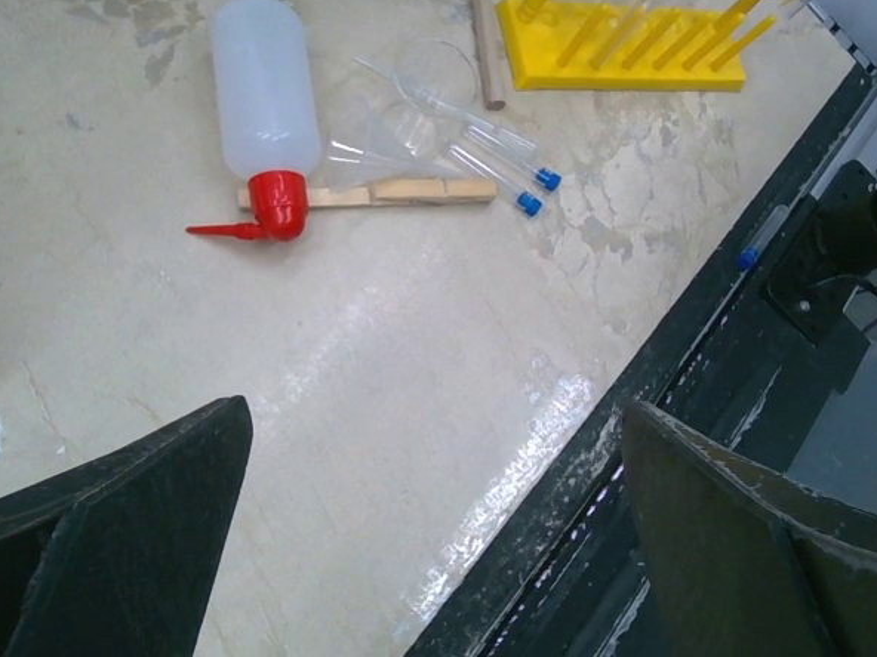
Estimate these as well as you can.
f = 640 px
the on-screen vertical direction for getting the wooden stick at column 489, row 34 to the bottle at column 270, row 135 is down
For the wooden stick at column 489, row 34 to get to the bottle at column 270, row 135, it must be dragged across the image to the left.
